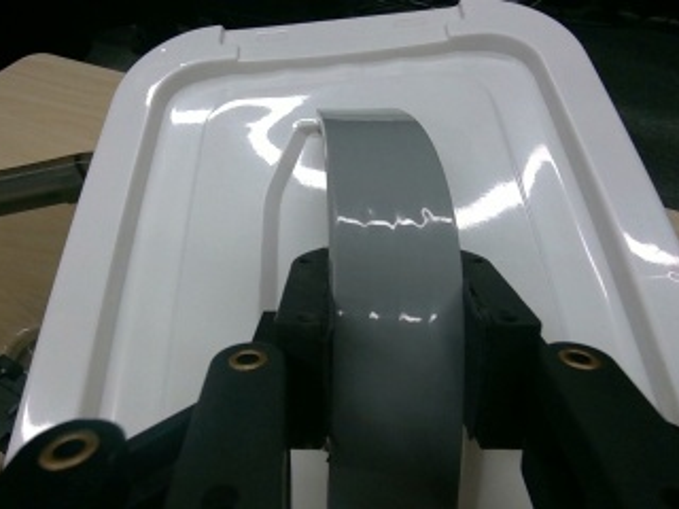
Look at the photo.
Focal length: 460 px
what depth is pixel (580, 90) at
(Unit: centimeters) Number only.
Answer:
14.6
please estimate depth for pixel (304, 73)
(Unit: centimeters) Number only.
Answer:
17.8
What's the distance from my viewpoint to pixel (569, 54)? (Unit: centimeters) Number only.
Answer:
15.9
